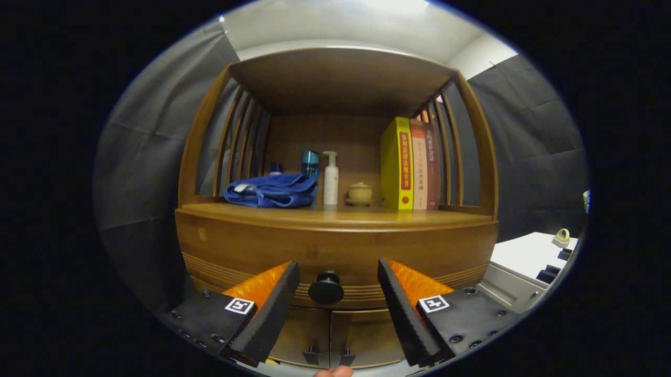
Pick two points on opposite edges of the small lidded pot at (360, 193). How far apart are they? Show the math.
Actual size ≈ 7.9 cm
Opposite edges: (346, 193), (372, 193)
Size in pixels = 372 - 346 = 26 px
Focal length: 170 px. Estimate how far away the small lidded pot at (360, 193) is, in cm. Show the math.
Depth = focal length × actual size / size in pixels = 170 × 7.9 / 26 = 51.7 cm
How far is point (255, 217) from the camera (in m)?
0.20
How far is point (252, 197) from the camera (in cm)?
30.7
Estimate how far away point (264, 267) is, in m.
0.20
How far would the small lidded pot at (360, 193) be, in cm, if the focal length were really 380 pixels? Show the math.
Depth = focal length × actual size / size in pixels = 380 × 7.9 / 26 = 115.5 cm
